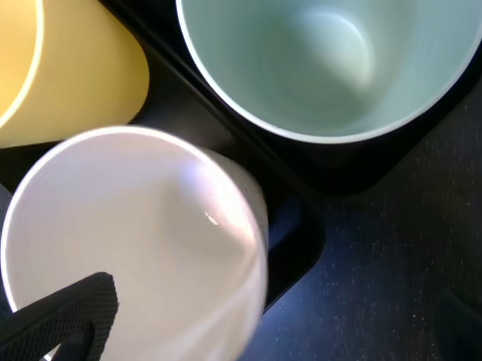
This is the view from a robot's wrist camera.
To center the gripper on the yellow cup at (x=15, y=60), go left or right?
Left

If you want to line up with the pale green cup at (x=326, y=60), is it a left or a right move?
Right

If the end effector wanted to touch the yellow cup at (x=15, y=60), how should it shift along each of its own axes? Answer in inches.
4.3 inches left, 2.3 inches up, 2.9 inches forward

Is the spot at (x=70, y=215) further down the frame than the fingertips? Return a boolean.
False

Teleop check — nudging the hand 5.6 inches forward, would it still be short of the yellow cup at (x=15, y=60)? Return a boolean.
False

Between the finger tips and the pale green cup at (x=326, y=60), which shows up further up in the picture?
The pale green cup at (x=326, y=60)

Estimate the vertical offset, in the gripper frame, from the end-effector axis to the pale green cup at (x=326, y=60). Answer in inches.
2.2 inches up

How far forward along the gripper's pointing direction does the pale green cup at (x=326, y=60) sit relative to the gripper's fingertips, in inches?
Around 3.6 inches

